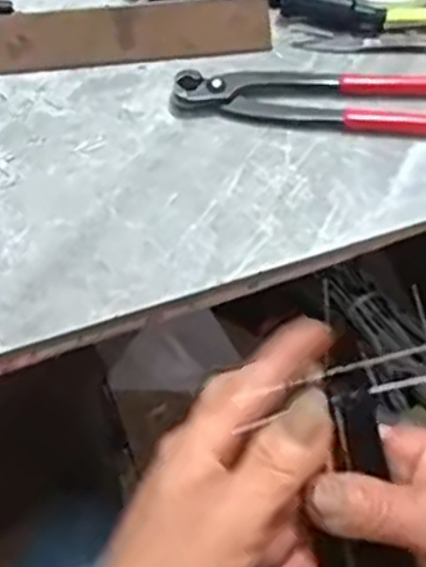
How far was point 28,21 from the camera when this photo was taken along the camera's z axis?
1.625 feet

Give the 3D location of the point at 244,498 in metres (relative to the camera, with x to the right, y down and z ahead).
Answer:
(0.010, 0.075, 0.315)

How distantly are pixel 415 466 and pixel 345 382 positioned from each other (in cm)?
4.3

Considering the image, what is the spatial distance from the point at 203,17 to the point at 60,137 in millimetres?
120

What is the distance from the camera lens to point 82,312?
16.76 inches

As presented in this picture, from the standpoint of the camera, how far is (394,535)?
351mm

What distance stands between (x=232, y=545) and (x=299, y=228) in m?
0.194

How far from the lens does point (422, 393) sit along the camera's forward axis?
1.198 m

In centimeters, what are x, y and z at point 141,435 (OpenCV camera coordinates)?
(-10.7, 21.7, 125.5)

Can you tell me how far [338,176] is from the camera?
47.7 cm

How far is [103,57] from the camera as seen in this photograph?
50.7 cm

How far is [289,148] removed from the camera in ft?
1.584

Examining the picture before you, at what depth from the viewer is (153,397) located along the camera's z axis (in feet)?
4.138

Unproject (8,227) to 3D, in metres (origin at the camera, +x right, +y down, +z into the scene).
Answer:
(-0.113, -0.030, 0.451)

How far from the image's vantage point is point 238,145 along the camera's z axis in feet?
1.586

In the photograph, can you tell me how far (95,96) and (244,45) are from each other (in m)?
0.101

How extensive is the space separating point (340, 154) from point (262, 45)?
0.092m

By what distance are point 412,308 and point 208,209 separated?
0.824 meters
